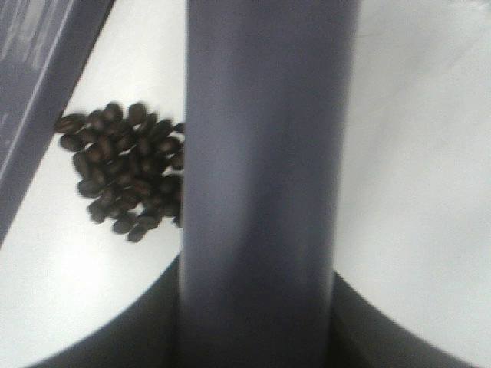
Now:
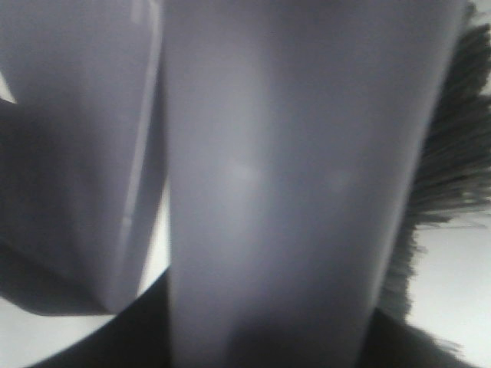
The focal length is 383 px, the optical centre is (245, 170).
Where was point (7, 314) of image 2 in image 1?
out of view
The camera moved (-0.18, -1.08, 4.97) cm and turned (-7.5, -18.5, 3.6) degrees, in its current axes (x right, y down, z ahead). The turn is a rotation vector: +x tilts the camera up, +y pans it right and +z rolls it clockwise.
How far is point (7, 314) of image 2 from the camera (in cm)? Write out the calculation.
Same point in image 1: out of view, so can't triangulate
Estimated depth ≈ 17.8 cm
